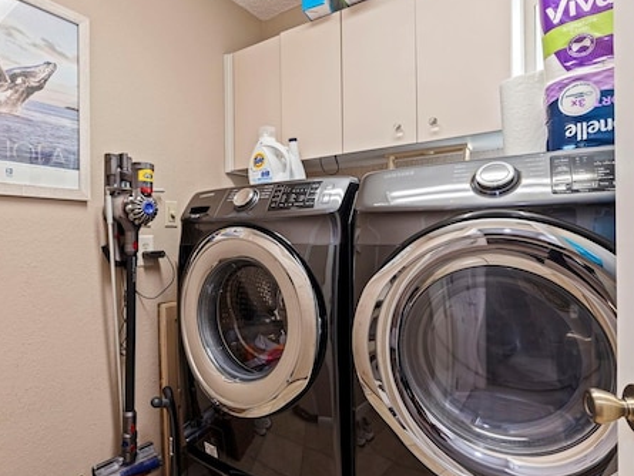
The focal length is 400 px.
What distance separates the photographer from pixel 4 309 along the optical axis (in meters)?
1.19

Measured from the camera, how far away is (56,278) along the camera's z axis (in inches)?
52.4

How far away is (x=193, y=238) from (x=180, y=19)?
1.13 metres

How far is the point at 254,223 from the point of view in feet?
4.16

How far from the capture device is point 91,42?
57.4 inches

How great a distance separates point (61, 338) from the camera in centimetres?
135

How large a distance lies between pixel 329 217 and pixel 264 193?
28 centimetres

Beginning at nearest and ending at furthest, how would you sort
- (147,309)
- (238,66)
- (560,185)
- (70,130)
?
(560,185) → (70,130) → (147,309) → (238,66)

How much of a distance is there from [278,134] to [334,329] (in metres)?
1.15

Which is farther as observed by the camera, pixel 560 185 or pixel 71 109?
pixel 71 109

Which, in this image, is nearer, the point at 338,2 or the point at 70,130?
the point at 70,130

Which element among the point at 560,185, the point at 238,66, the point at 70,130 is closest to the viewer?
the point at 560,185

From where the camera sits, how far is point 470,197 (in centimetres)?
96

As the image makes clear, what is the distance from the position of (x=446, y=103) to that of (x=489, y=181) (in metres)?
0.73

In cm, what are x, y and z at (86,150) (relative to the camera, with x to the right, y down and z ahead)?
(-86, -33, 140)

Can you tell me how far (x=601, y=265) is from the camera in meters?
0.81

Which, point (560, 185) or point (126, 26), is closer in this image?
point (560, 185)

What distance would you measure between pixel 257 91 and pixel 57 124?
3.18 feet

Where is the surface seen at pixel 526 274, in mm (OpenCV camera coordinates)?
(436, 77, 918)

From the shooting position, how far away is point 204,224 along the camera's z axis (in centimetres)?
139

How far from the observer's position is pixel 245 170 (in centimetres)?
210

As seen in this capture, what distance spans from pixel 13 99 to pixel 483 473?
1.68m

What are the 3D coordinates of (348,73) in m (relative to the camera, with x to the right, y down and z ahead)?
(0.13, -0.71, 1.76)
